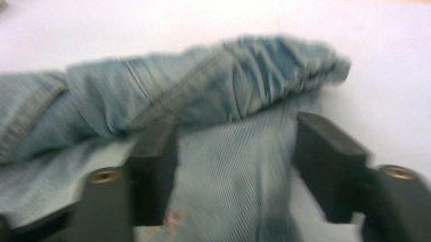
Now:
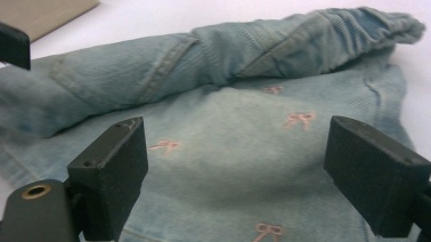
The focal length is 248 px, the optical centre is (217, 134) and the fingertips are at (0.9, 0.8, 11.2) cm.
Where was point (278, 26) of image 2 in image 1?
[168, 69]
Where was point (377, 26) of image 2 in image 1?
[293, 65]
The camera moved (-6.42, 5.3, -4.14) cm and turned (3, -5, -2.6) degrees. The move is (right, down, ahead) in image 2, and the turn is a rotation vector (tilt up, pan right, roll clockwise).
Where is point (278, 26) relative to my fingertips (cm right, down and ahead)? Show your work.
Same point in image 1: (168, 69)
Lens distortion: small
With the camera's turn undone = (168, 69) rotated by (-3, 5, 2.6) degrees = (193, 82)
Disparity in x = 193 - 278 = -85 px
Pixels from centre = 193 - 217 = -24 px
Depth = (focal length * move right - pixels from centre * move ahead) / disparity = (248 * (-6.42) - (-24) * (-4.14)) / (-85) = (-1592.16 - 99.36) / (-85) = -1691.52 / (-85) = 19.9 cm
Right of the camera = (x - centre x) * depth / focal length = (278 - 217) * 19.9 / 248 = 4.9 cm
Down from the camera = (y - centre y) * depth / focal length = (26 - 134) * 19.9 / 248 = -8.7 cm
From the fingertips = (right, down, depth) - fingertips = (4.9, -8.7, 19.9) - (0.9, 0.8, 11.2) = (4.0, -9.5, 8.7) cm
Would the fingertips close on that exact spot? no
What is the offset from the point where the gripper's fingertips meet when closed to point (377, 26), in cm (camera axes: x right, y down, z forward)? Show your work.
Same point in image 1: (293, 65)
Lens distortion: small
With the camera's turn undone = (293, 65) rotated by (-3, 5, 2.6) degrees = (319, 81)
Disparity in x = 319 - 377 = -58 px
Pixels from centre = 319 - 217 = 102 px
Depth = (focal length * move right - pixels from centre * move ahead) / disparity = (248 * (-6.42) - 102 * (-4.14)) / (-58) = (-1592.16 - (-422.28)) / (-58) = -1169.88 / (-58) = 20.2 cm
Right of the camera ~ 13.2 cm
Down from the camera ~ -8.8 cm
From the fingertips = (right, down, depth) - fingertips = (13.2, -8.8, 20.2) - (0.9, 0.8, 11.2) = (12.3, -9.6, 9.0) cm
Would the fingertips close on that exact spot? no
